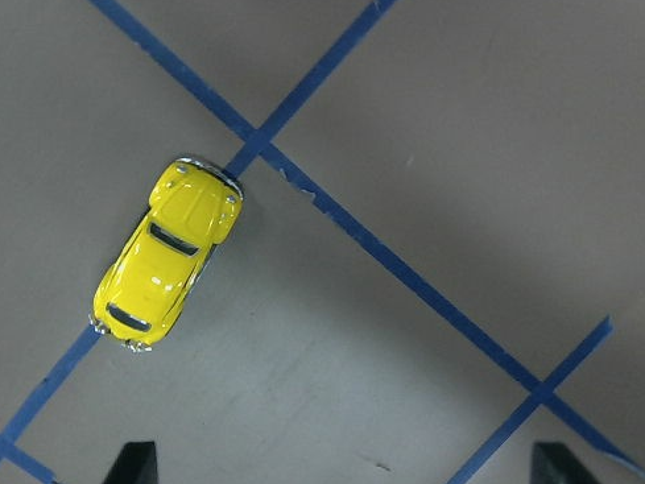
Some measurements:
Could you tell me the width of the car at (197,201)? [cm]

4.0cm

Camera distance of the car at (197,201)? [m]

0.313m

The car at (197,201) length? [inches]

4.2in

